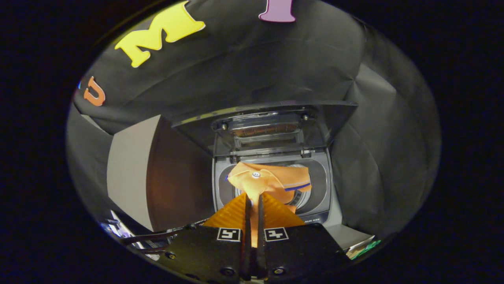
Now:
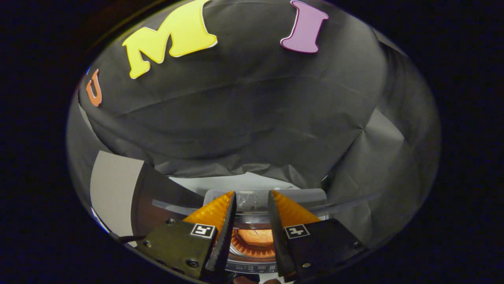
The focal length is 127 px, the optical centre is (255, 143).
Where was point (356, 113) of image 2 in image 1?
[345, 67]
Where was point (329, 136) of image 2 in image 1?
[324, 89]
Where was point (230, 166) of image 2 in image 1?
hidden
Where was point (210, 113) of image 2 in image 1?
[211, 79]
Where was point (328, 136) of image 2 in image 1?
[323, 89]
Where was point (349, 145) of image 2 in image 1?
[345, 97]
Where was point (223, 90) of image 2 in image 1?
[219, 58]
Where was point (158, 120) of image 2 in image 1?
[164, 97]
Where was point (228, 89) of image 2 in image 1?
[224, 57]
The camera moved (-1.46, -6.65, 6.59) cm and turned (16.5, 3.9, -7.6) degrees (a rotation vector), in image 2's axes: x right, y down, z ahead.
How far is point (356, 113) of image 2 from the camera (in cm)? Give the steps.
Same point in image 1: (345, 67)
Lens distortion: too large to triangulate
Depth by eye ≈ 37.4 cm
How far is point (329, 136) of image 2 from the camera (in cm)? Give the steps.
Same point in image 1: (324, 89)
Lens distortion: too large to triangulate
Depth by eye ≈ 51.9 cm
